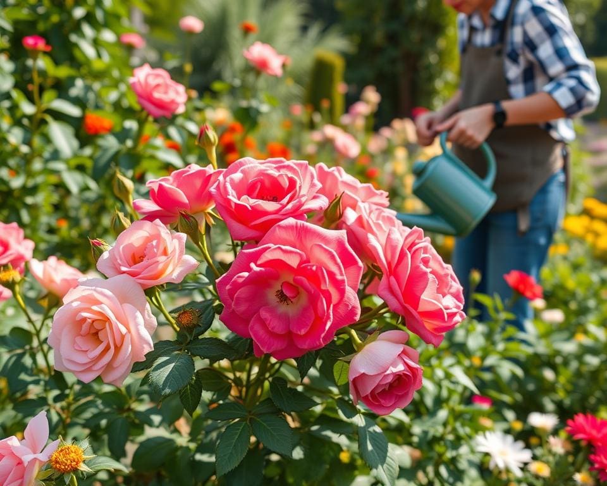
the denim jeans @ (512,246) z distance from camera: 2.61 m
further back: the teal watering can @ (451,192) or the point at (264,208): The teal watering can @ (451,192)
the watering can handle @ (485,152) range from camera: 2.41 m
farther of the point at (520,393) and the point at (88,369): The point at (520,393)
